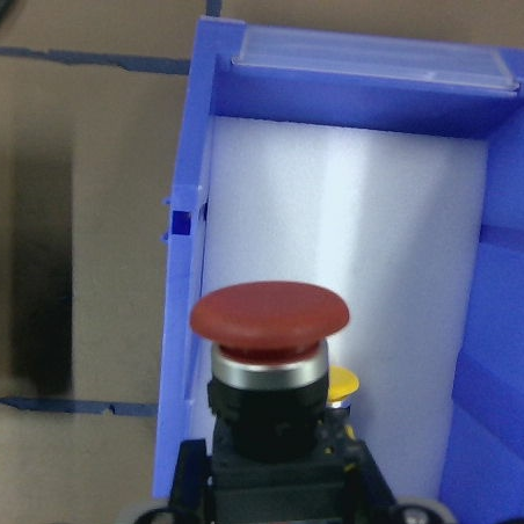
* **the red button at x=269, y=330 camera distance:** 5 inches
